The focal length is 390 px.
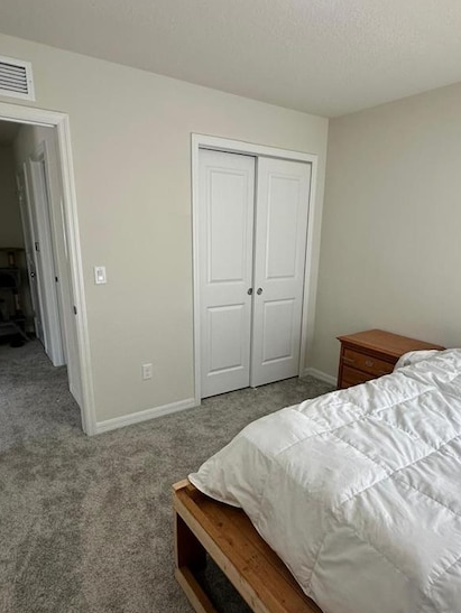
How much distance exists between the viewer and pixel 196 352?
10.1ft

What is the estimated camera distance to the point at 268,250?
3.34 m

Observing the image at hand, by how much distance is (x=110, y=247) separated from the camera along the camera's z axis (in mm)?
2593

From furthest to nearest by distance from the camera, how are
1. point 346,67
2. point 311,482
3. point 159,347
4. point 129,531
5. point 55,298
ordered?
point 55,298, point 159,347, point 346,67, point 129,531, point 311,482

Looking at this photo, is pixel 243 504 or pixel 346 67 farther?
pixel 346 67

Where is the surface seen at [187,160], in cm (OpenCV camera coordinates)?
(-29, -100, 280)

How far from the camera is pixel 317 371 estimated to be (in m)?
3.77

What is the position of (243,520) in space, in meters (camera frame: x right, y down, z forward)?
(0.05, 0.78, 1.34)

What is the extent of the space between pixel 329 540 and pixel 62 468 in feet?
6.14

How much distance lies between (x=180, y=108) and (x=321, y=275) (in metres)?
1.83

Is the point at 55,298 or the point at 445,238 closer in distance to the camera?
the point at 445,238

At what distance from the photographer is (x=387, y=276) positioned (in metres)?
3.01

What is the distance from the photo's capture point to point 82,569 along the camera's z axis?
1.62 meters

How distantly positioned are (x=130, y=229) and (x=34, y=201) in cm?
183

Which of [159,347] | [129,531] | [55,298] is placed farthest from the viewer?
[55,298]

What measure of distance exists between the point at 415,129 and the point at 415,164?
230mm

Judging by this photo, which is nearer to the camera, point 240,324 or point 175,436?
point 175,436

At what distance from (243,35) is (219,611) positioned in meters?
2.58

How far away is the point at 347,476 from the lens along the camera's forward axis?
1099 mm

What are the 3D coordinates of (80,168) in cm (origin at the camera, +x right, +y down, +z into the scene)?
(-89, -81, 242)

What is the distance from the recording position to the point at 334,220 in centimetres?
344

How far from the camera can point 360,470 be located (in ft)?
3.69

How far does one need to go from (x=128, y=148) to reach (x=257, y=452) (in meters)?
2.08
